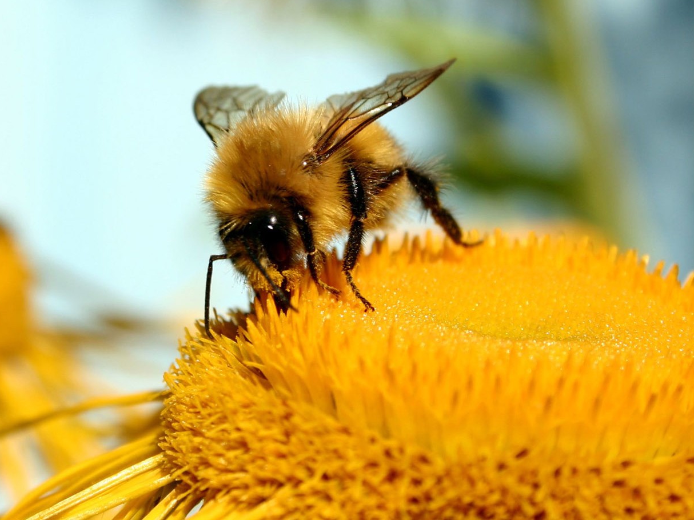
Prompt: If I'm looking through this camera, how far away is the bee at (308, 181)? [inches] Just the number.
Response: 3.8

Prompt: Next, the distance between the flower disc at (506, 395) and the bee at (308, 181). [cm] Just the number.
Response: 2.1

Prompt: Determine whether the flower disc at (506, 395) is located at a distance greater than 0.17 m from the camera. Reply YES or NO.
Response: NO

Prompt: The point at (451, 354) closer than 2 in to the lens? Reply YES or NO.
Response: NO

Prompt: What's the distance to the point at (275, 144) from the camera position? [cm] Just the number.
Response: 9.7

